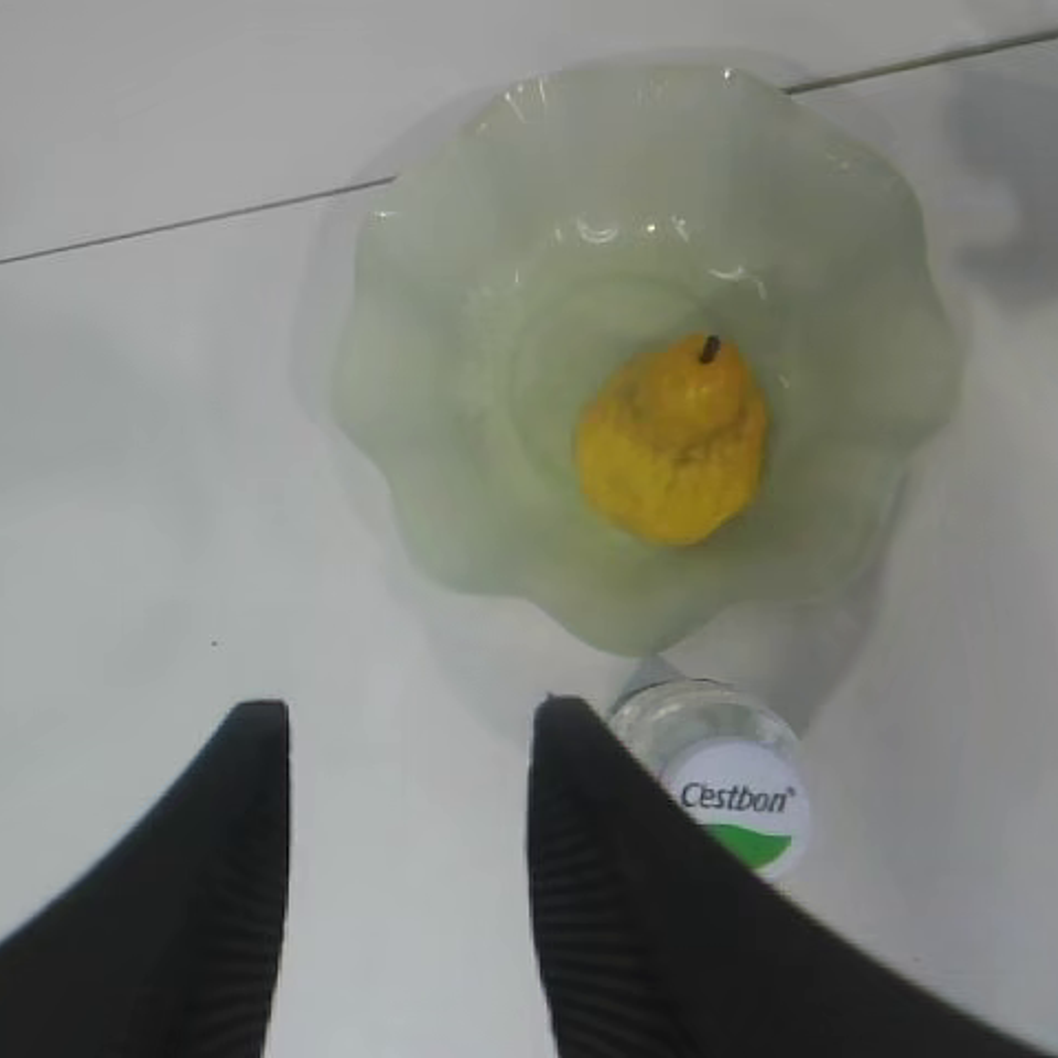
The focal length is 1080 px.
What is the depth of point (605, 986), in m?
0.086
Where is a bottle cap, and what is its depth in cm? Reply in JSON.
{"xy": [735, 799], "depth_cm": 23.7}
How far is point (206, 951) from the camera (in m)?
0.078
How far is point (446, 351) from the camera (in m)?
0.443
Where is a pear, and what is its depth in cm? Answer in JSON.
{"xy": [673, 441], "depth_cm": 36.3}
